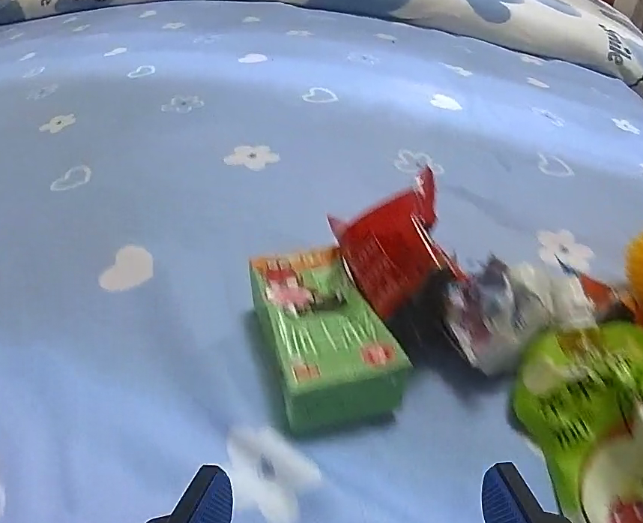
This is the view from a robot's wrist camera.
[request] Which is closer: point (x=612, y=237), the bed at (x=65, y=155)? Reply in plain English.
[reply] It looks like point (x=612, y=237) is nearer.
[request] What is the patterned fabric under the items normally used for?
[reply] Covering a bed
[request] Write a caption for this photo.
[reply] A small box and colorful packets lie on a blue flowered sheet in front of a gripper.
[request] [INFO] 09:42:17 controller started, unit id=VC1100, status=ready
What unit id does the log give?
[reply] VC1100
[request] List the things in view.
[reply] Green box, red packet, silvery wrapper, green packet, blue patterned sheet, gripper tips
